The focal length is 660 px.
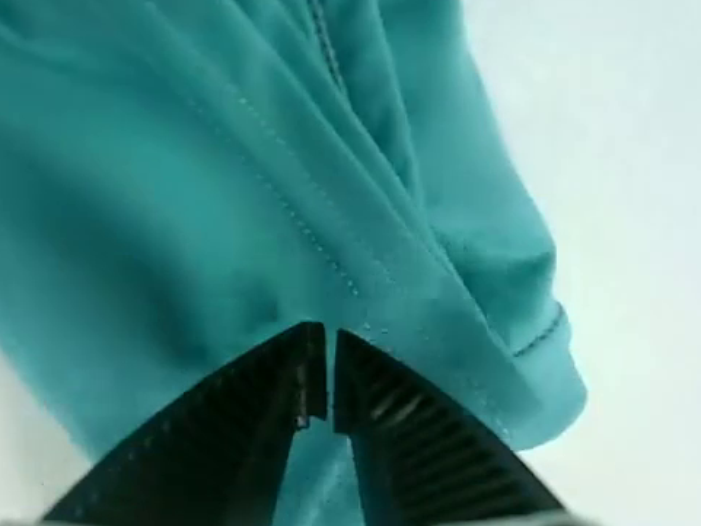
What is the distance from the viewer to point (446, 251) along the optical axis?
0.150 m

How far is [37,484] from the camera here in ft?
0.472

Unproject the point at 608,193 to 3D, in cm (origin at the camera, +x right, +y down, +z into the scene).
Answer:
(7.3, -2.0, 18.5)

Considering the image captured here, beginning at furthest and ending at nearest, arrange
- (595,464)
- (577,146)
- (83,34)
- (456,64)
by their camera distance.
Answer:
(595,464) > (577,146) > (456,64) > (83,34)

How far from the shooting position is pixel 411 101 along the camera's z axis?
0.142 metres

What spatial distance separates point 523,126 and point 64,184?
0.360 feet

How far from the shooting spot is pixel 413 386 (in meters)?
0.113

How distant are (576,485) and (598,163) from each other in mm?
104

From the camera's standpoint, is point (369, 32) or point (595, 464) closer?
point (369, 32)

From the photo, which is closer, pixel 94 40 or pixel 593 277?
pixel 94 40

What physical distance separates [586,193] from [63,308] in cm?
13.6

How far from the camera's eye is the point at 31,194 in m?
0.123

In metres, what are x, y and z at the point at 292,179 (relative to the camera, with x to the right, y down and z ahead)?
(-0.012, -0.017, 0.135)

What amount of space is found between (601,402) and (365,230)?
0.369 feet

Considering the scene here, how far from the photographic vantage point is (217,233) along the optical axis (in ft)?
0.445

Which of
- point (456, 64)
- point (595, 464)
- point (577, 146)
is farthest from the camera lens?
point (595, 464)

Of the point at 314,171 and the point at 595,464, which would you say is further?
the point at 595,464

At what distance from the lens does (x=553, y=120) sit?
17.1cm

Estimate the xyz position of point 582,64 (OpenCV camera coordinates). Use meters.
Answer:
(0.061, -0.052, 0.170)

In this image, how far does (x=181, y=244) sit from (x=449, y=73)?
0.068 m

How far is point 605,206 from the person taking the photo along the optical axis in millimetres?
186

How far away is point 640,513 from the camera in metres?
0.229
